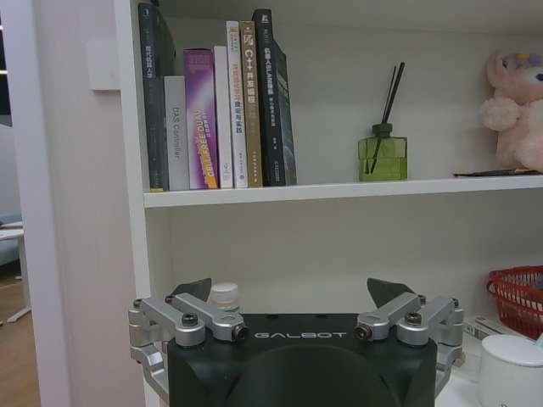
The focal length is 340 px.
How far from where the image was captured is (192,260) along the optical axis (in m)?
0.671

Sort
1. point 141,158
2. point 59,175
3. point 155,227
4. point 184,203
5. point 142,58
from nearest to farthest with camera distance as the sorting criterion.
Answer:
point 184,203, point 141,158, point 142,58, point 155,227, point 59,175

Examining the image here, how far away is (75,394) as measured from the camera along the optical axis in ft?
2.162

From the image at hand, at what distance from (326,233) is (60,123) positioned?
56.1cm

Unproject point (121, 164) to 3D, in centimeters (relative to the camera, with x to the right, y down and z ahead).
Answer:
(-28.9, -8.2, 63.5)

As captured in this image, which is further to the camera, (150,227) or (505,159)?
(505,159)

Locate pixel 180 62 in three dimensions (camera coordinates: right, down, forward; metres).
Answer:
(-0.164, -0.257, 0.587)

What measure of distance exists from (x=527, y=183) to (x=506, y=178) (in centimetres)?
3.1

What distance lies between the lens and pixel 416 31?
2.356 feet

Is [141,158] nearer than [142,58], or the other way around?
[141,158]

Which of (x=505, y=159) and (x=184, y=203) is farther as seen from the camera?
(x=505, y=159)

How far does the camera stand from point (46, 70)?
604 mm

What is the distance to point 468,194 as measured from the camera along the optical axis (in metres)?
0.729

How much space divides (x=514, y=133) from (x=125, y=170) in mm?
772

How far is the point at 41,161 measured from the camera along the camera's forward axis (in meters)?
0.607

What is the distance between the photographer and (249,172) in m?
0.484

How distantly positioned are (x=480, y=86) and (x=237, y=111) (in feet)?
2.013

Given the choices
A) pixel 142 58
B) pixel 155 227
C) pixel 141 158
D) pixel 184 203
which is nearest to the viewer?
pixel 184 203

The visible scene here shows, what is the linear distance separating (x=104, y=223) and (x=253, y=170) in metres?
0.348

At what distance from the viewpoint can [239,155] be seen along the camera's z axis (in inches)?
19.02

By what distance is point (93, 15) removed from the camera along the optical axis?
24.05 inches

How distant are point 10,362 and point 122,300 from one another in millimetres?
2203

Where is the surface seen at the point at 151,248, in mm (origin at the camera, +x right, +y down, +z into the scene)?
(-164, 54, 449)
